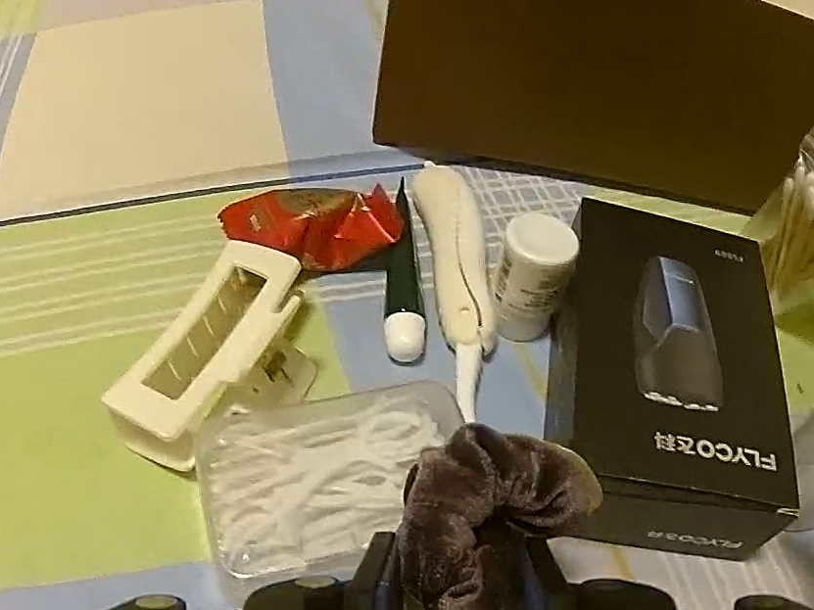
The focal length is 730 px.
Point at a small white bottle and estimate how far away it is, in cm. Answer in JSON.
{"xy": [537, 263], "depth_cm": 25.4}
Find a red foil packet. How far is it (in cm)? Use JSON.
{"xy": [330, 228], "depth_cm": 28.1}
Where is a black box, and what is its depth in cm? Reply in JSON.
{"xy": [667, 388], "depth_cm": 23.2}
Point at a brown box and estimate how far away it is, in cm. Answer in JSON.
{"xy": [597, 12], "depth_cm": 27.2}
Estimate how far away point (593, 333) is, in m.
0.243
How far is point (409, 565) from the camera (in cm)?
13.4
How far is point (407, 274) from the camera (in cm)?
28.2
